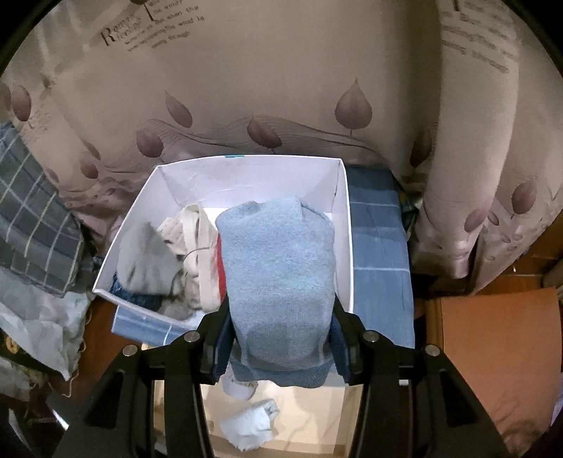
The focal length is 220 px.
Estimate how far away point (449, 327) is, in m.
0.21
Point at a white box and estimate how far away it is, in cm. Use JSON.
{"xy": [346, 226], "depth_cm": 22.2}
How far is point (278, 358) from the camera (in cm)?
8.7
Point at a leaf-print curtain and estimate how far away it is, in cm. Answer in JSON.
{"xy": [281, 87], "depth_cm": 24.1}
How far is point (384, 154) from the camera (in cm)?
33.1
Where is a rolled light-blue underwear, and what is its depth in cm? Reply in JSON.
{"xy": [281, 275], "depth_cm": 8.4}
